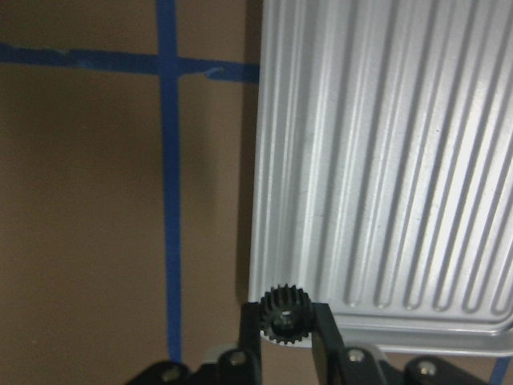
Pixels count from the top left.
* **the small black toothed bearing gear at (285,306) est. width:** 2.0 centimeters.
